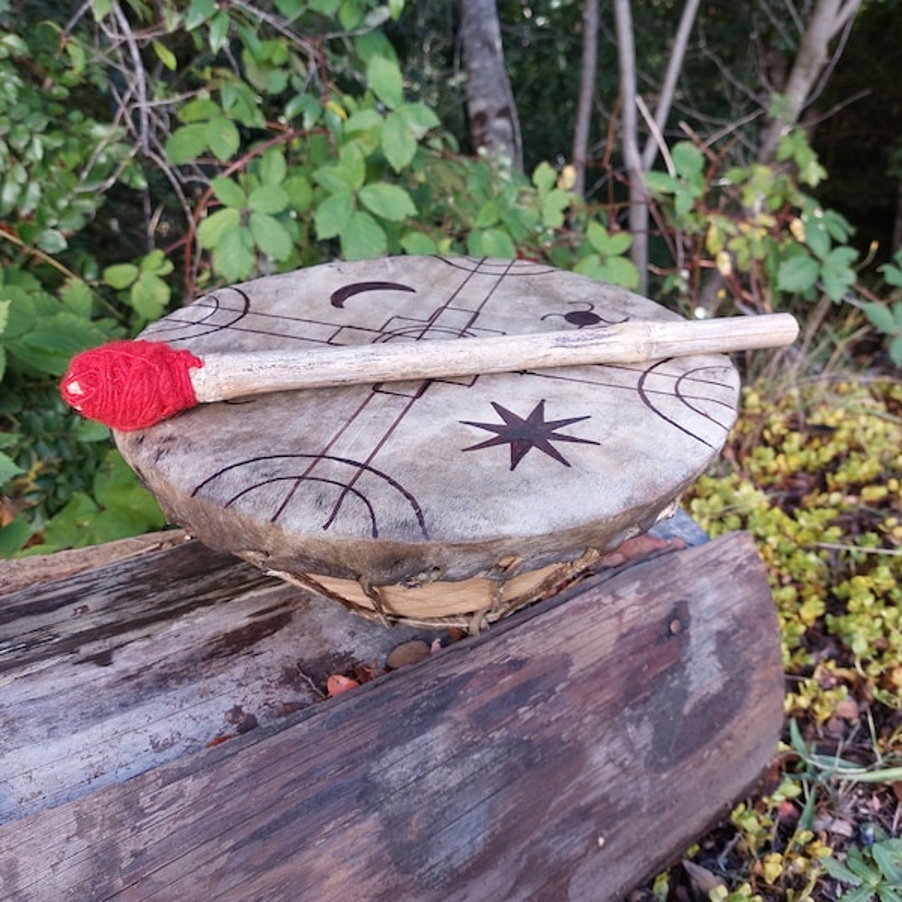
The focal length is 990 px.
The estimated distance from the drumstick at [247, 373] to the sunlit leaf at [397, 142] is 33 cm.
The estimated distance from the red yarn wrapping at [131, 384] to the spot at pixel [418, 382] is 13 cm.
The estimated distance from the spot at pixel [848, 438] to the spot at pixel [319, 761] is 74 cm.
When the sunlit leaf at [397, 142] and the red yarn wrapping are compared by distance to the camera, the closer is the red yarn wrapping.
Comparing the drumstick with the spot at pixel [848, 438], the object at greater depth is the spot at pixel [848, 438].
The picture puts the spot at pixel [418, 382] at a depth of 48 cm.
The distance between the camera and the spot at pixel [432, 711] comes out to 48 cm.
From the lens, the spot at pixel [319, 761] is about 45 cm away.
